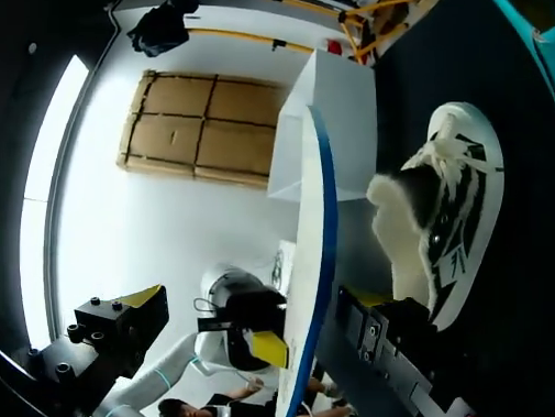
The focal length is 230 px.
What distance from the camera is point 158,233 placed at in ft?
4.850

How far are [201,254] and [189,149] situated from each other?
72.8cm

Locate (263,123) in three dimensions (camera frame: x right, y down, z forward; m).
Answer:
(-0.089, -0.577, 1.510)

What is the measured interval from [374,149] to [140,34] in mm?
1519

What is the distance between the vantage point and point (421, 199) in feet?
0.516

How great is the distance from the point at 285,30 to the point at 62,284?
304.4 cm

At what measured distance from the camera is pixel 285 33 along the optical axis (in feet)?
5.581

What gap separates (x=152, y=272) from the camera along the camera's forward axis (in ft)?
4.772

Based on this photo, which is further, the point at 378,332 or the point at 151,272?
the point at 151,272

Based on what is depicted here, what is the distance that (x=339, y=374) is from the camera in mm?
362

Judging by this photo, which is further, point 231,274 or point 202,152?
point 202,152

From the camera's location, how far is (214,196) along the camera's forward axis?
5.112 ft

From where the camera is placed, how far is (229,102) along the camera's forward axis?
1.483 metres

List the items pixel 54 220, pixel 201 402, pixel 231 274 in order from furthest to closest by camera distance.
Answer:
1. pixel 201 402
2. pixel 54 220
3. pixel 231 274

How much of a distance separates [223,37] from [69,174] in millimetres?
1798

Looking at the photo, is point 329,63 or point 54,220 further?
point 54,220

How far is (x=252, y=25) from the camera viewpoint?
1622 mm

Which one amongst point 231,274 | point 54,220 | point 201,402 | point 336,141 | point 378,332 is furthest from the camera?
point 201,402

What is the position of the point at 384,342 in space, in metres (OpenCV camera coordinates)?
(0.039, 0.047, 0.066)

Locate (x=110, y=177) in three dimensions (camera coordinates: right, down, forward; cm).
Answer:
(-126.3, -23.8, 142.3)

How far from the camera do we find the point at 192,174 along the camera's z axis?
4.716ft

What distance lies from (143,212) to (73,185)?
75.5cm

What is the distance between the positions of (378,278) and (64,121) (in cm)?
211.4
